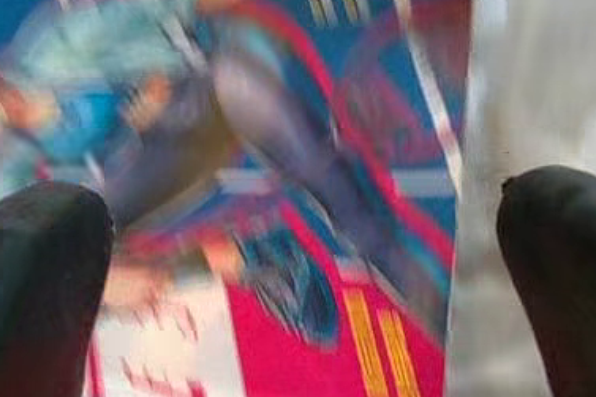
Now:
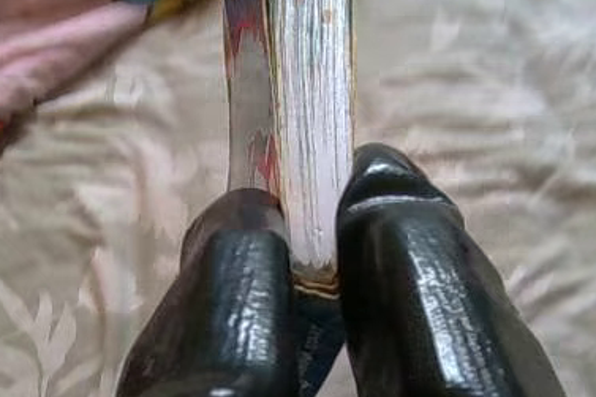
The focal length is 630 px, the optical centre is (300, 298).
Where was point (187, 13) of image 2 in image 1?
out of view
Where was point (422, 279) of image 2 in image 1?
moved
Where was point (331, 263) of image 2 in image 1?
moved
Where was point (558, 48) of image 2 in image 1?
out of view
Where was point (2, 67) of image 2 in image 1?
out of view
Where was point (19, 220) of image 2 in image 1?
out of view
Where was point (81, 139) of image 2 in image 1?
out of view
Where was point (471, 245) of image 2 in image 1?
on the gripper
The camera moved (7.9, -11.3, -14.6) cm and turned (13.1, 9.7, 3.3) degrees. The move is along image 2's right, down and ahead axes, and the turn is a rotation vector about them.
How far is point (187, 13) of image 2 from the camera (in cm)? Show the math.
In image 1: out of view, so can't triangulate
Depth: about 55.4 cm
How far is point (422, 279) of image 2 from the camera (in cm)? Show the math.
In image 1: it moved, so can't triangulate
Depth: about 6.6 cm
